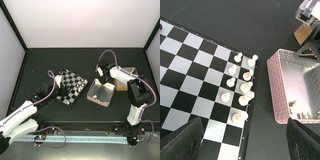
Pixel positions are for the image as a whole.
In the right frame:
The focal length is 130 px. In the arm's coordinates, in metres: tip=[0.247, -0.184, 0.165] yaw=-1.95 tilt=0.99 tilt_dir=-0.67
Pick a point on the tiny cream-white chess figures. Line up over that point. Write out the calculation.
Tiny cream-white chess figures: pixel (246, 87)
Where the gripper would land: (210, 138)
Gap right in the picture ≈ 0.055 m
Gap up in the picture ≈ 0.094 m
Picture right, in the arm's axes = (cos(yaw), sin(yaw)) = (cos(-1.95), sin(-1.95)) = (-0.370, -0.929)
Picture up, in the arm's axes = (-sin(yaw), cos(yaw)) = (0.929, -0.370)
Move = gap right × picture right + gap up × picture up = 0.055 × (-0.370, -0.929) + 0.094 × (0.929, -0.370) = (0.067, -0.086) m
Goal = tip + move = (0.247, -0.184) + (0.067, -0.086) = (0.314, -0.270) m
Length of the move = √(0.067² + (-0.086)²) = 0.109 m
Already lined up (within 0.02 m)? 0.109 ≥ 0.02, so no
